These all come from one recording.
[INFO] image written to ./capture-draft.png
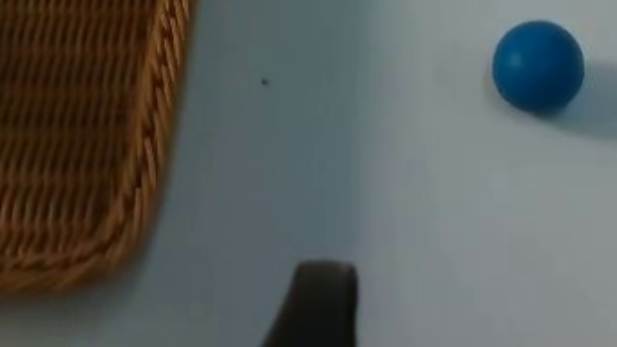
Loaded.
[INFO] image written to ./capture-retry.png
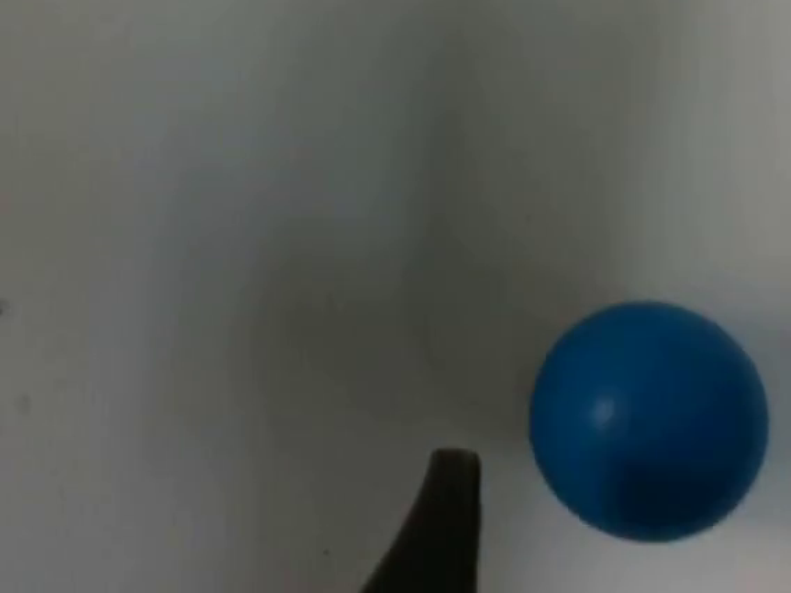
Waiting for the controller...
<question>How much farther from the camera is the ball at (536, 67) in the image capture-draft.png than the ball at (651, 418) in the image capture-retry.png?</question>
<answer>35.1 centimetres</answer>
